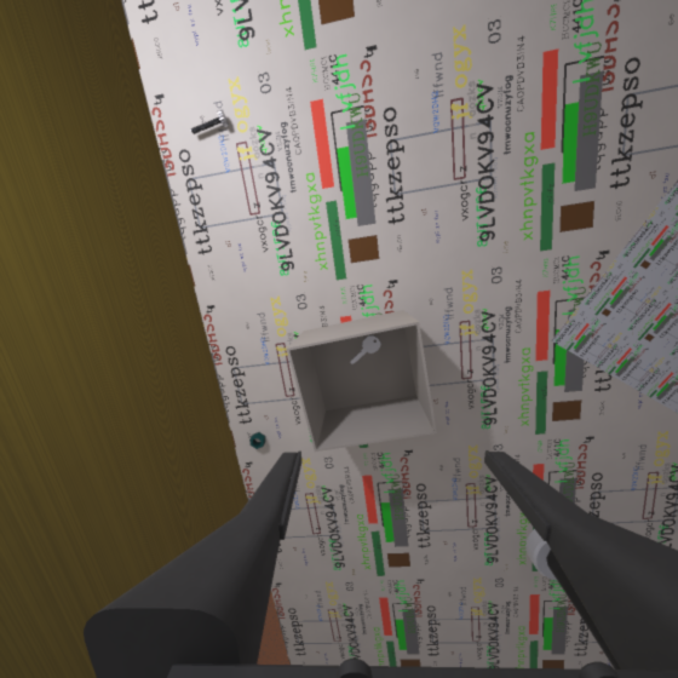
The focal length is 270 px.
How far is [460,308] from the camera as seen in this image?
0.324 metres

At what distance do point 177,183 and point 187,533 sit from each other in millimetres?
811

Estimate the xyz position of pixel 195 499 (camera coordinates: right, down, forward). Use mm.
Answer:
(-397, 444, 737)

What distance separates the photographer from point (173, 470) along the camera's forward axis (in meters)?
0.672

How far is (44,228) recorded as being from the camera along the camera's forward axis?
0.453m

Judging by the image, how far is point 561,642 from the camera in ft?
1.421

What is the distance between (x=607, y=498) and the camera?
0.368m

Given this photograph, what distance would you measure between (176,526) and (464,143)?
36.95 inches

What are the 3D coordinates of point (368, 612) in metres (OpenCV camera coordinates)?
(0.050, 0.460, 0.448)

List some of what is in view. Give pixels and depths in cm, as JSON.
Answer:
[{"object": "bolt", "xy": [211, 122], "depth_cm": 28.9}, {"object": "key", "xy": [368, 346], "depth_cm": 33.7}, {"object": "nut", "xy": [254, 442], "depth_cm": 38.3}, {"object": "bin", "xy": [365, 384], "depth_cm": 35.2}]

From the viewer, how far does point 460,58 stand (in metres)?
0.268

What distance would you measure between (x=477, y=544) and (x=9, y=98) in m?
1.013

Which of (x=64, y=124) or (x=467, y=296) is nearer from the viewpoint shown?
(x=467, y=296)

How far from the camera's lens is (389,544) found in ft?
1.354

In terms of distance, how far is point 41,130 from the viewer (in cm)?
46.7

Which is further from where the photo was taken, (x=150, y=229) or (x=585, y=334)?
(x=150, y=229)

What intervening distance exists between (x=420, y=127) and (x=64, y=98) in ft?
2.293
